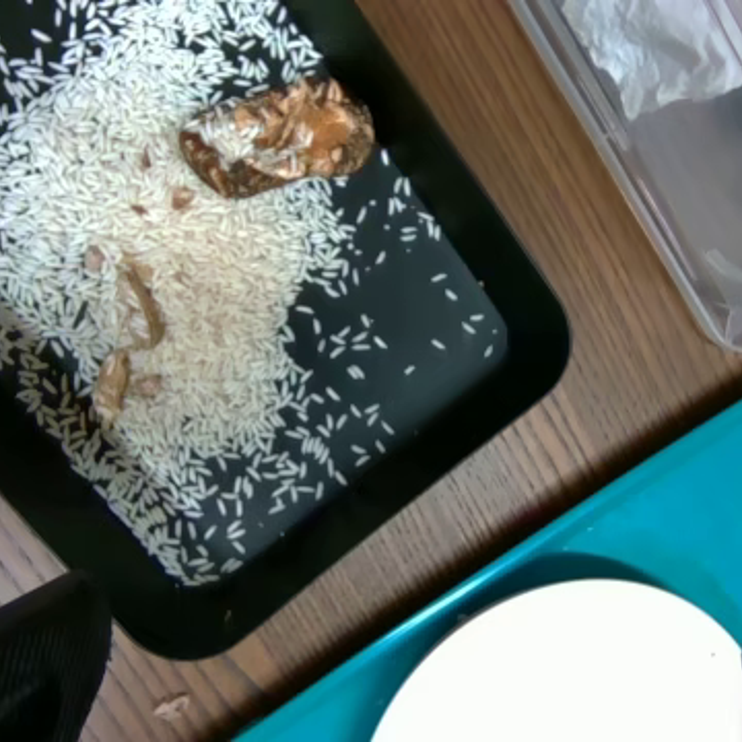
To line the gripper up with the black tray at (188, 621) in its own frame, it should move 8.8 cm to the left and 11.5 cm down.
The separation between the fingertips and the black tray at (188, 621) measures 17.9 cm.
